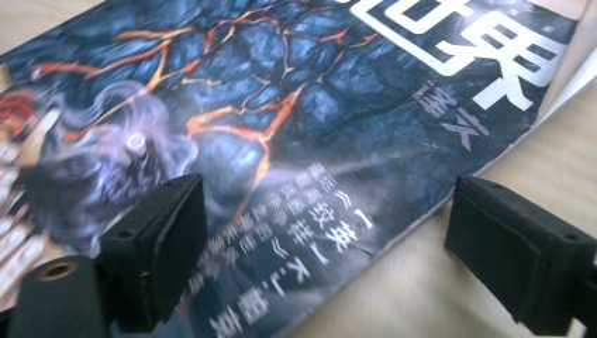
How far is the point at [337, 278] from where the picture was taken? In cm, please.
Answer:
9.6 cm.
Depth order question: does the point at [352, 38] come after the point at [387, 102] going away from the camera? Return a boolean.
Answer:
True
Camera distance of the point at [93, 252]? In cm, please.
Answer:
9.4 cm.
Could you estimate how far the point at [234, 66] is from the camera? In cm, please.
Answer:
12.4 cm.
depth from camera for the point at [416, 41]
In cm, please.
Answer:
13.4 cm.
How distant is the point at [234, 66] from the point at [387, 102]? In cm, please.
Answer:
6.2 cm.
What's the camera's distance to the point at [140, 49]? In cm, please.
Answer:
14.3 cm.
